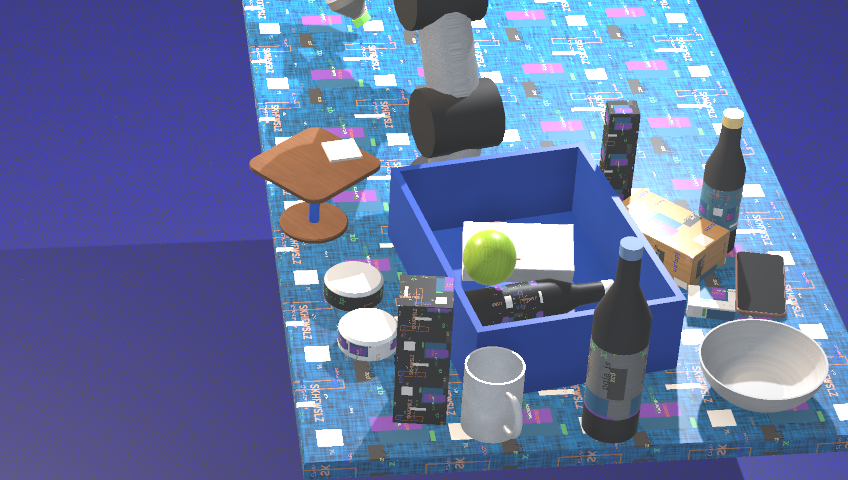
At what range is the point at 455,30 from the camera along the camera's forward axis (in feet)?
10.817

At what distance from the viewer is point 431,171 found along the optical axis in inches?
128.88

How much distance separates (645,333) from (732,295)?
0.375m

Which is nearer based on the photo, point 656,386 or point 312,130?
point 656,386

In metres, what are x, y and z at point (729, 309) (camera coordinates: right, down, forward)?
(0.436, 0.099, 3.186)

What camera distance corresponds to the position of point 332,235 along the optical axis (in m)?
3.310

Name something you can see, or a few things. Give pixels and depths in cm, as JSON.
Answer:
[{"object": "bottle", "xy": [618, 352], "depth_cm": 287.9}]

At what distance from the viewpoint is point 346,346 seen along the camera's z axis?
3079 mm

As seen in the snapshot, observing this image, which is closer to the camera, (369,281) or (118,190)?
(369,281)

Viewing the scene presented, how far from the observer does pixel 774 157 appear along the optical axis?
15.509 feet

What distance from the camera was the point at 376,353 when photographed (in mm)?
3073

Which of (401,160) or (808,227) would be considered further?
(808,227)

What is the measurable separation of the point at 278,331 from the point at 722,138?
121.1 cm

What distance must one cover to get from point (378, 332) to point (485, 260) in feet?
0.584

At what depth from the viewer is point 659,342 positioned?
306.6 centimetres

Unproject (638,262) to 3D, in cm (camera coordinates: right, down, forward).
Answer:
(27.2, 2.9, 282.8)

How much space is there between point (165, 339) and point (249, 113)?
0.793 metres

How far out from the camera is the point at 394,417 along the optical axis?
2.976m
